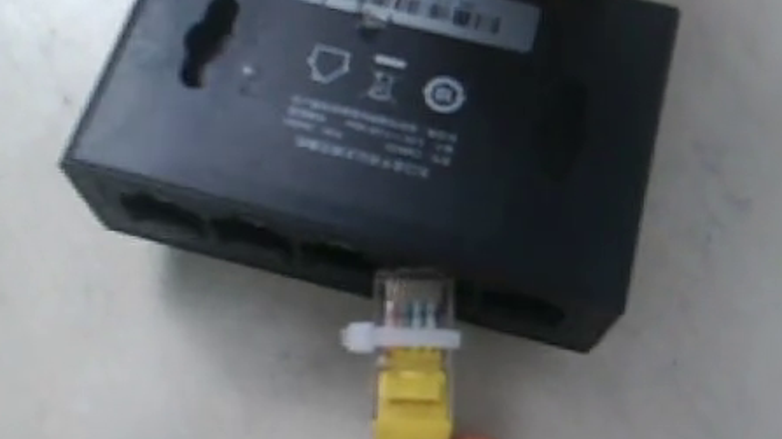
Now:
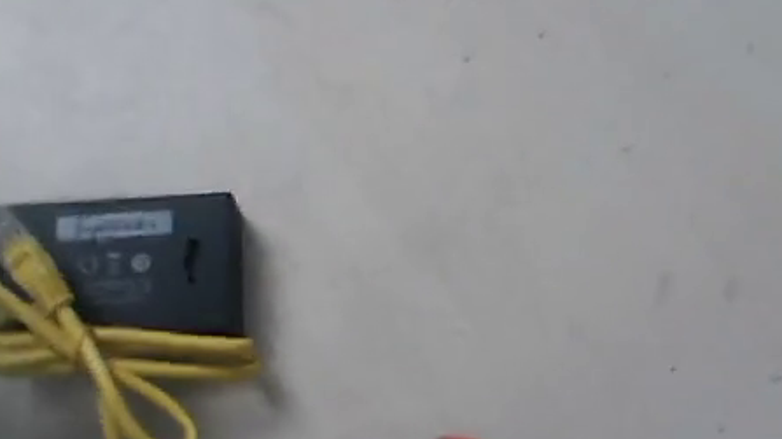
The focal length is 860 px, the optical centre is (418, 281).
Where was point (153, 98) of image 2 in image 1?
out of view
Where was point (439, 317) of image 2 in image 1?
out of view
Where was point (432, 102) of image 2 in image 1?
out of view
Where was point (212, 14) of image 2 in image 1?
out of view
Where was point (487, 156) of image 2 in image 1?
out of view
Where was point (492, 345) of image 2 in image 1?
out of view
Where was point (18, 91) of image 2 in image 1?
out of view
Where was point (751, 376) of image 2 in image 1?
out of view
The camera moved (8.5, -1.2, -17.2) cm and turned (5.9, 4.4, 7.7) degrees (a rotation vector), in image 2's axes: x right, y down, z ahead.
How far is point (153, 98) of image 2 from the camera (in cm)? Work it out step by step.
Same point in image 1: out of view, so can't triangulate
Estimated depth ≈ 35.1 cm
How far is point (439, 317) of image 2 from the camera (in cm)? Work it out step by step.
Same point in image 1: out of view, so can't triangulate
Estimated depth ≈ 33.0 cm
